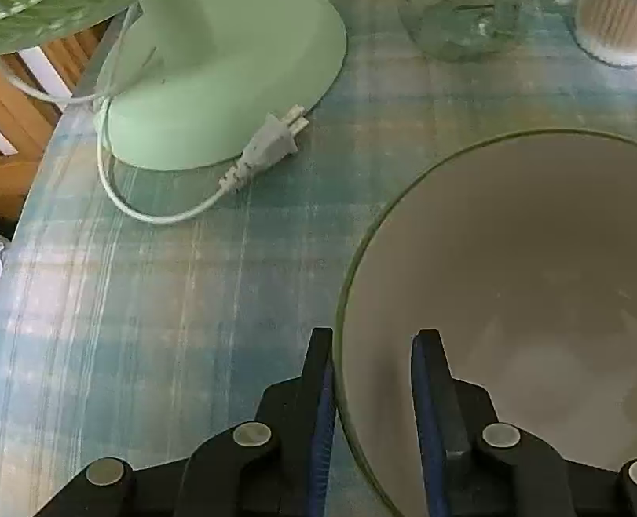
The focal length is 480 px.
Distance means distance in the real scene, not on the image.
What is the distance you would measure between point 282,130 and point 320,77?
53 millimetres

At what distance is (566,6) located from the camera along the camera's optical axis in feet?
0.820

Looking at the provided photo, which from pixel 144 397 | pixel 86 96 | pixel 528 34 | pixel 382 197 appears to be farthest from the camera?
pixel 86 96

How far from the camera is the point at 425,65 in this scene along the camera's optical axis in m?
0.260

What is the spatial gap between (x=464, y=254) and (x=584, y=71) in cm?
18.8

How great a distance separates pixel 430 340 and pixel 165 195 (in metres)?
0.187

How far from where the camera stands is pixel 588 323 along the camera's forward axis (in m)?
0.139

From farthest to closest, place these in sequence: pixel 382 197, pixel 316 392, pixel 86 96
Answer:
1. pixel 86 96
2. pixel 382 197
3. pixel 316 392

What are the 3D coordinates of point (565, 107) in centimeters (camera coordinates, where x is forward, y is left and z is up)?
(23.1, -13.5, 8.2)

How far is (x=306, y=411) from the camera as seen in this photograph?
0.089 meters

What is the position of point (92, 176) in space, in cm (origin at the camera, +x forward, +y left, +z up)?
(26.9, 13.9, 4.7)

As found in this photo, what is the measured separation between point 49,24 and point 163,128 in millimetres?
106

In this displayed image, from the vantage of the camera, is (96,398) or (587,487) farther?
(96,398)

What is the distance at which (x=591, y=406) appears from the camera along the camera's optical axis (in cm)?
13.3

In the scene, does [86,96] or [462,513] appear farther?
[86,96]

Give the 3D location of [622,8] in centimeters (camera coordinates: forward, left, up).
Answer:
(20.3, -16.7, 13.8)

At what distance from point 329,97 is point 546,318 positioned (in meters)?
0.176

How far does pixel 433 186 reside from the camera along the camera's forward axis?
0.423 feet

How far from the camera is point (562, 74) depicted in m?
0.241

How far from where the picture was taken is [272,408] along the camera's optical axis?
0.091 metres

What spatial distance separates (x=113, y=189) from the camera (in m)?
0.259

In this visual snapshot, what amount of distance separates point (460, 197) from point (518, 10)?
0.165 m

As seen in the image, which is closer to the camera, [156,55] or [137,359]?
[137,359]
